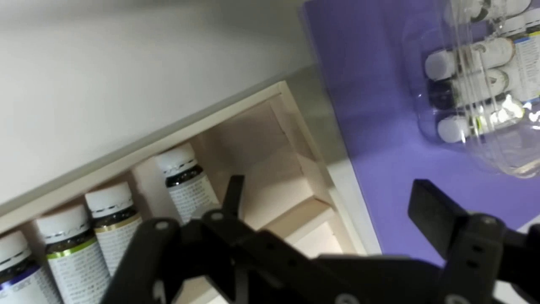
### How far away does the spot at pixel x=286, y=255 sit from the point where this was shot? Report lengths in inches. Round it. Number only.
3

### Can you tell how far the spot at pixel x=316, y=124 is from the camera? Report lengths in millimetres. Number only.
231

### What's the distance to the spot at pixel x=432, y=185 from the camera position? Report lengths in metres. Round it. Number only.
0.15

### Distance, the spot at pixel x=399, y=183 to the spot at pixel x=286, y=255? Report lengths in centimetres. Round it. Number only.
20

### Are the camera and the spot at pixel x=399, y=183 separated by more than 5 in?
Yes

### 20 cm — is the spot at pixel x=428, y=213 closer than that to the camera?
Yes

